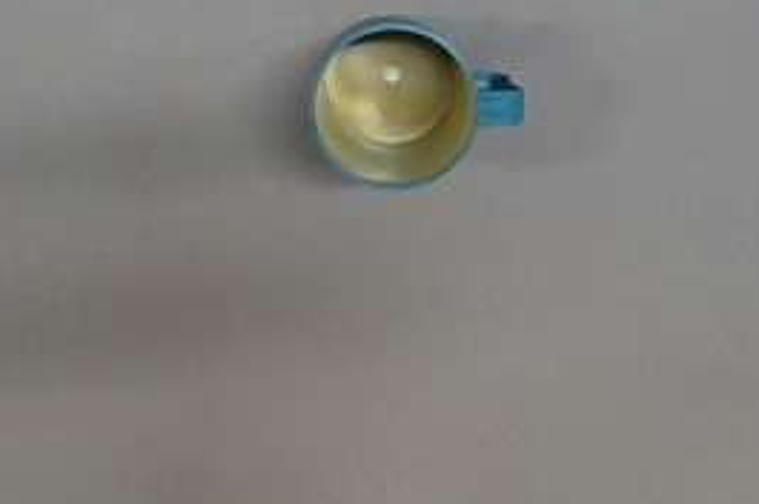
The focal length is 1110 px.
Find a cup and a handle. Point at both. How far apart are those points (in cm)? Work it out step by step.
Cup: pixel (402, 101), depth ≈ 62.8 cm
Handle: pixel (496, 98), depth ≈ 60.0 cm
Gap in the image plane ≈ 5.0 cm
Depth gap = 62.8 - 60.0 = 2.8 cm
Distance = √(gap in the image plane² + depth gap²) = √(5.0² + 2.8²) = 5.7 cm
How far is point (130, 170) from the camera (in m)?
0.647
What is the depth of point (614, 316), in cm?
65.7
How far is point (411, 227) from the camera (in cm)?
64.9
